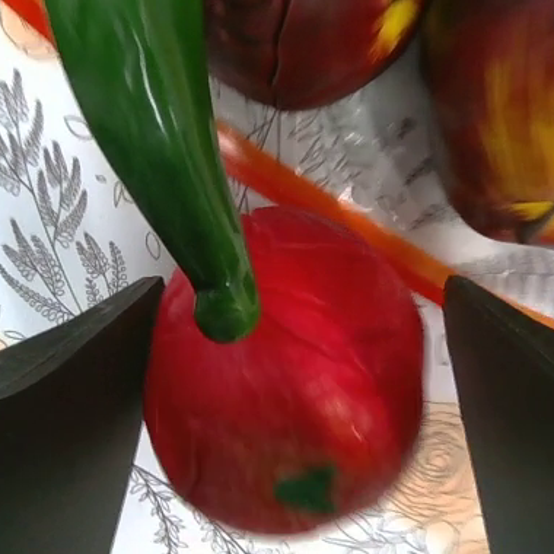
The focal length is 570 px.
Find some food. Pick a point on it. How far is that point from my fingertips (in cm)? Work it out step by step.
Where the fingertips would meet: pixel (302, 290), depth ≈ 14.9 cm
Food: pixel (283, 429), depth ≈ 10.1 cm
Forward = object depth − fingertip depth = 10.1 − 14.9 = -4.8 cm
Right of the fingertips ≈ -0.3 cm
Down from the fingertips ≈ 1.8 cm
Straight-line distance = √(forward² + right² + down²) = √((-4.8)² + (-0.3)² + 1.8²) = 5.1 cm
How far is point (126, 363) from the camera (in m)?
0.12
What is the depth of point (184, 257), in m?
0.09
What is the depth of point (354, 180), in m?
0.16
